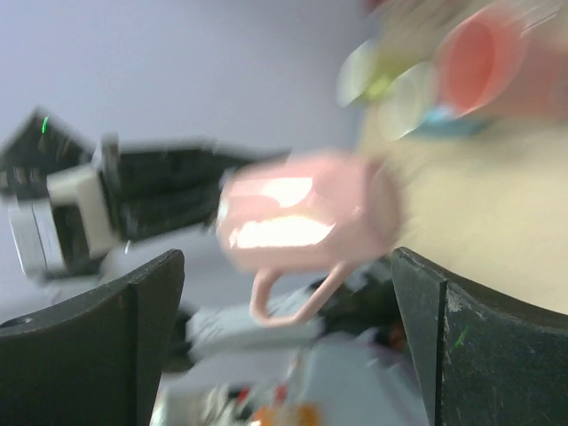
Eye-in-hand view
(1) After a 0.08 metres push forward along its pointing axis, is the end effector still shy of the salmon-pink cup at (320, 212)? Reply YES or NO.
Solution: NO
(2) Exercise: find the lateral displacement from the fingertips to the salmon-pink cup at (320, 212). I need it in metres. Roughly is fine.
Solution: right: 0.02 metres
